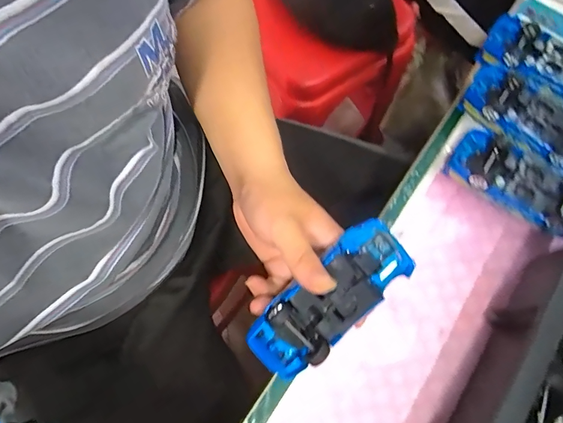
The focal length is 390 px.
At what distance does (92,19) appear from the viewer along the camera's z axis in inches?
8.63

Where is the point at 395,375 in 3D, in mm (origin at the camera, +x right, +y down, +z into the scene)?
(98, 141, 337)

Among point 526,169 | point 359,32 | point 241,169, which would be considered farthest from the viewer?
point 359,32

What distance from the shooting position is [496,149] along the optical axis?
368 mm

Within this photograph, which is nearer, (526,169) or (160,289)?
(526,169)

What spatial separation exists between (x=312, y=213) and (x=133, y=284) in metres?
0.207

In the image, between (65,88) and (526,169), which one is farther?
(526,169)

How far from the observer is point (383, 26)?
0.632 meters

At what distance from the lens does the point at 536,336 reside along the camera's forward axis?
0.900 ft

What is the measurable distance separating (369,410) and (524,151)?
0.279 metres

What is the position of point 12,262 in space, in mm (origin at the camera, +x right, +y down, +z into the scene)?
(-169, 32, 247)

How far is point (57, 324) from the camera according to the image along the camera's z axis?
36.2 cm

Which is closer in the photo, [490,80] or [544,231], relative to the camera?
[544,231]

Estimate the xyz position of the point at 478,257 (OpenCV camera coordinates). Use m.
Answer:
(0.190, 0.044, 0.377)

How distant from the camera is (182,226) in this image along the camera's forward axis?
420 mm

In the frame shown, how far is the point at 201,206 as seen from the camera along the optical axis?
43.8 cm

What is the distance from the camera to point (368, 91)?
105.9 cm

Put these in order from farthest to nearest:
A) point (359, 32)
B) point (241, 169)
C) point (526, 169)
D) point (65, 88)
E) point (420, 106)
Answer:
point (420, 106) > point (359, 32) > point (526, 169) > point (241, 169) > point (65, 88)

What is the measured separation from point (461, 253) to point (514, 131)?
13.1 centimetres

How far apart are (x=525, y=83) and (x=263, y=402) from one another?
1.291 feet

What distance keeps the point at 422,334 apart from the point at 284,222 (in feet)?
0.567

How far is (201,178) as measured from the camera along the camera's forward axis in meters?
0.442

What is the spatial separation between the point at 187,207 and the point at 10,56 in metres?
0.247
